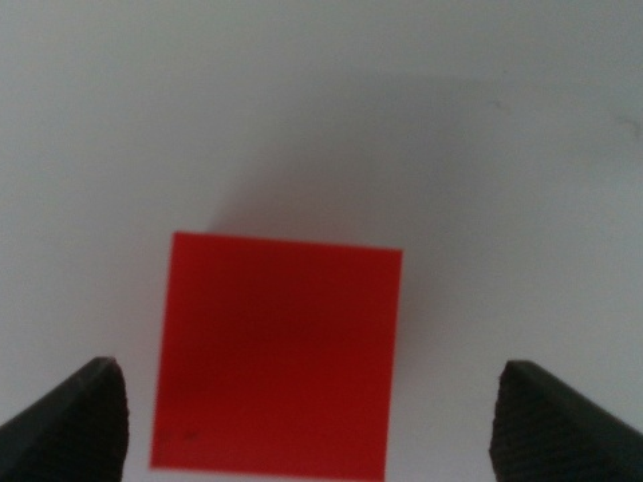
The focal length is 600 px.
Check whether the red cube sits less than 3 centimetres away from the jaw tips.
=> Yes.
